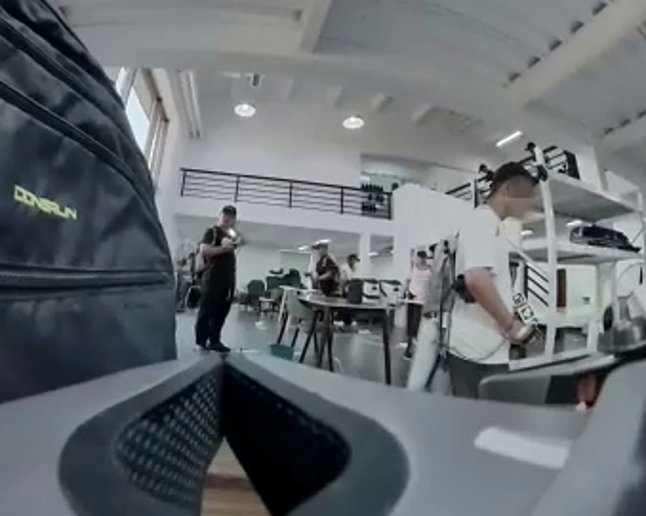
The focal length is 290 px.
point 309,170 depth - 6.13 meters
true distance point 342,50 to point 258,107 - 4.52 meters
Euclidean point 361,56–point 391,27 - 0.30 meters
measured distance point 309,170 to point 467,158 - 4.02 meters
